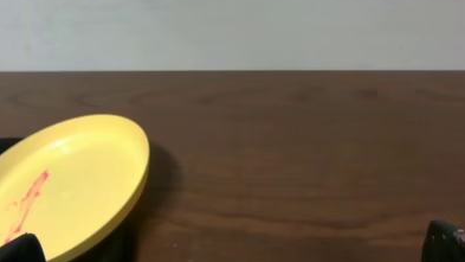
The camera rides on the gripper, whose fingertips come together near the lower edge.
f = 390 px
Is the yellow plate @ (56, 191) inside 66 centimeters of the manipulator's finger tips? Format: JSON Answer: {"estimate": true}
